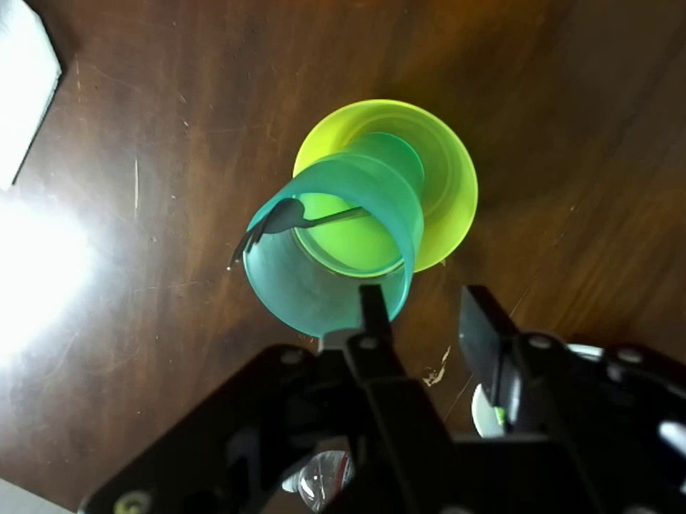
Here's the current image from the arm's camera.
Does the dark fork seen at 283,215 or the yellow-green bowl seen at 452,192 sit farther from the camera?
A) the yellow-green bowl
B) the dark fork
A
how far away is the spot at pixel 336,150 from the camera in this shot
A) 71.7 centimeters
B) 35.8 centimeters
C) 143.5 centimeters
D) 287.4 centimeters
B
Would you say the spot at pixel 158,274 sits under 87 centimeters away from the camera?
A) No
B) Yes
B
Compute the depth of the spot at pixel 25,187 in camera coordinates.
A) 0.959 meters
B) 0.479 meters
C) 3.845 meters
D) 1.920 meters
B
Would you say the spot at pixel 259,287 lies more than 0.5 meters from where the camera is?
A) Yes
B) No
B
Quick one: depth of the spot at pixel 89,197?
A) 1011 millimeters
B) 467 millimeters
B
